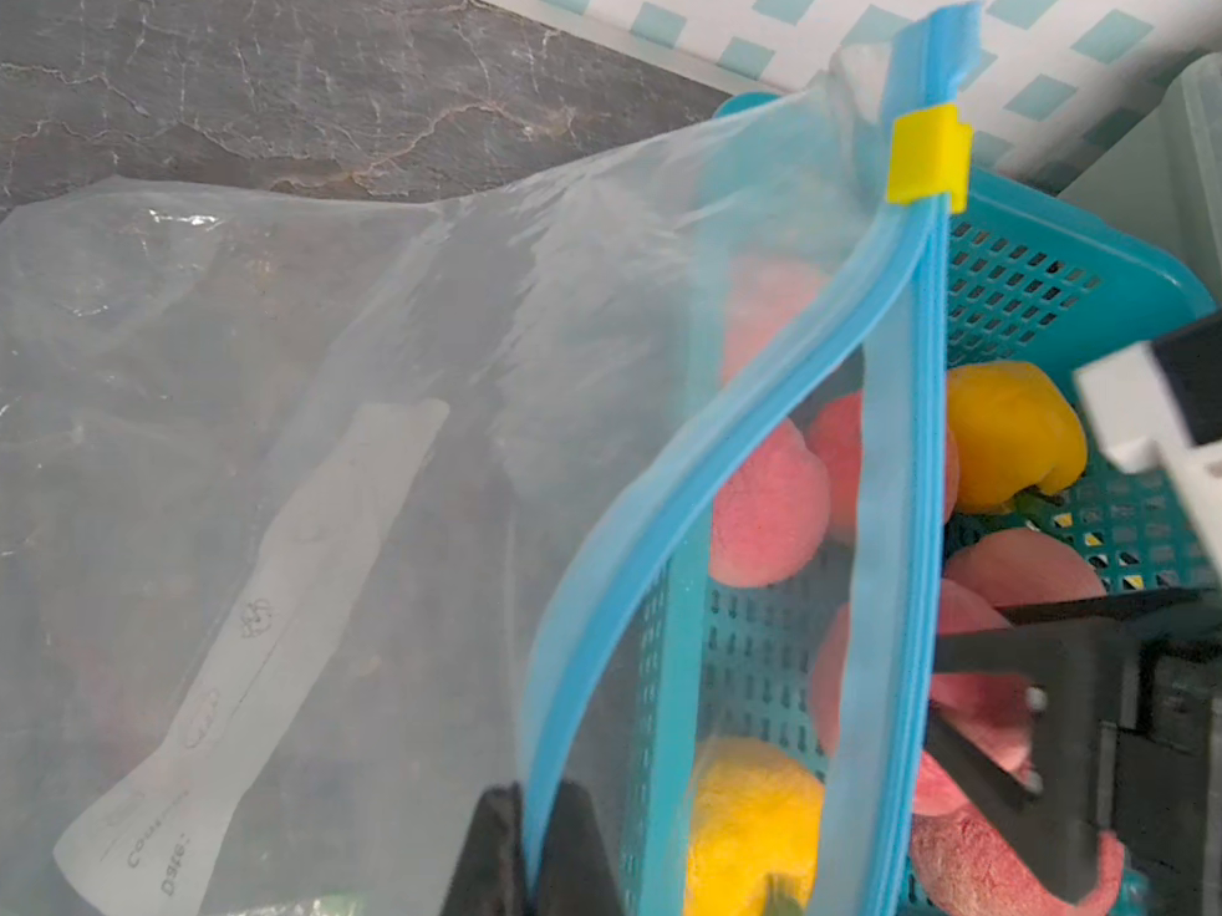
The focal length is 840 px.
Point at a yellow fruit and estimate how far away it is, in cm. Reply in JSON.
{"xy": [1012, 418], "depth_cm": 38.3}
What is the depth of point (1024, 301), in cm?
40.9
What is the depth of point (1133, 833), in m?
0.208
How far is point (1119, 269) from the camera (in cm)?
39.1
